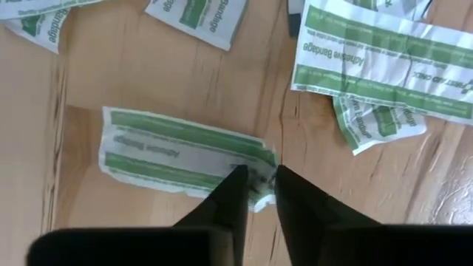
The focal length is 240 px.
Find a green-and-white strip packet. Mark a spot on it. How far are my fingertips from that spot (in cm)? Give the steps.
Where the fingertips would meet: pixel (263, 174), depth ≈ 10.9 cm
Green-and-white strip packet: pixel (166, 154), depth ≈ 9.2 cm
Forward = object depth − fingertip depth = 9.2 − 10.9 = -1.7 cm
Right of the fingertips ≈ -3.9 cm
Down from the fingertips ≈ -1.1 cm
Total distance = √(forward² + right² + down²) = √((-1.7)² + (-3.9)² + (-1.1)²) = 4.4 cm
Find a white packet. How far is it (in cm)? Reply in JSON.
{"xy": [208, 18], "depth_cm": 8.1}
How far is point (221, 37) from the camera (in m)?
0.08
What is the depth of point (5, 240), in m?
0.10
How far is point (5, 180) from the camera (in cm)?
9.3
